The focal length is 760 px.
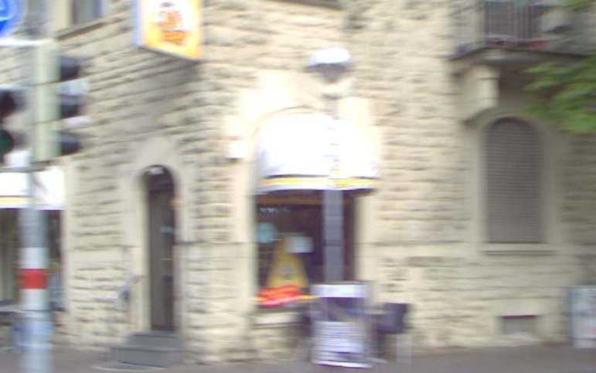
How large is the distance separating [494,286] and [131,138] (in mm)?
6141

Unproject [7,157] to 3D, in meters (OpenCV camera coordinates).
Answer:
(-2.12, -0.19, 5.68)

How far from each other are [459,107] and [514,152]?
131 centimetres

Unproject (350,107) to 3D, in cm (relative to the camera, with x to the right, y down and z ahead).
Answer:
(81, -113, 1164)

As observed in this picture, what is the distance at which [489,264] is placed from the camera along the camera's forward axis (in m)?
12.1

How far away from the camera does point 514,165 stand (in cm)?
1270

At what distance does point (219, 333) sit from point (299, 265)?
1742 mm

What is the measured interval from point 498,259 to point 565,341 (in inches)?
70.7

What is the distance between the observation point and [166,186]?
11896 mm

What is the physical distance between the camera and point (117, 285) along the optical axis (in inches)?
464

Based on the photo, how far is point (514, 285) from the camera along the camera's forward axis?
40.0ft

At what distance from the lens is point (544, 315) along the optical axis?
12289 millimetres

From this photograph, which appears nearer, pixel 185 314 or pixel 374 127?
pixel 185 314

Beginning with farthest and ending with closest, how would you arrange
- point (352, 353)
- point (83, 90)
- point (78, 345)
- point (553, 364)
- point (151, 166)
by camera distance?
point (78, 345), point (151, 166), point (553, 364), point (352, 353), point (83, 90)

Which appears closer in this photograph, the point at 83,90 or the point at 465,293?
the point at 83,90

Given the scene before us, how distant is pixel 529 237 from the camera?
499 inches

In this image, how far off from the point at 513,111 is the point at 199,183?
5354 millimetres

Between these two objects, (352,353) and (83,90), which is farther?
(352,353)

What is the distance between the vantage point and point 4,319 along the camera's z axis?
12969mm

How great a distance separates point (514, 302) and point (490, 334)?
673 mm

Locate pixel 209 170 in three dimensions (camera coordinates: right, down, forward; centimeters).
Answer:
(-123, -20, 1074)

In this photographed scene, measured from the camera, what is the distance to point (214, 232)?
10653mm

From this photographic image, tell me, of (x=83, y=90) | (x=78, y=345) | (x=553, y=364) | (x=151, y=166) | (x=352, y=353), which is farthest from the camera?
(x=78, y=345)
